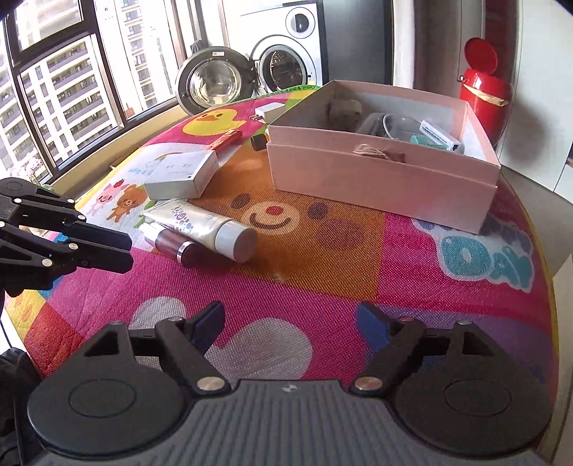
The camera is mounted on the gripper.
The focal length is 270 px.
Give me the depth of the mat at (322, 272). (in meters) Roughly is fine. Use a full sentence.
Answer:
In camera coordinates, the mat at (322, 272) has a depth of 0.19 m.
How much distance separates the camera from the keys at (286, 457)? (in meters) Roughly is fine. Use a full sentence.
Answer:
I don't see the keys anywhere in the frame.
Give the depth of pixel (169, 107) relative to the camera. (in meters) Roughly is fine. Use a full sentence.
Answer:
The distance from the camera to pixel (169, 107) is 1.91 m.
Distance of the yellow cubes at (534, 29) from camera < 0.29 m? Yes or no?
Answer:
I don't see any yellow cubes in this image.
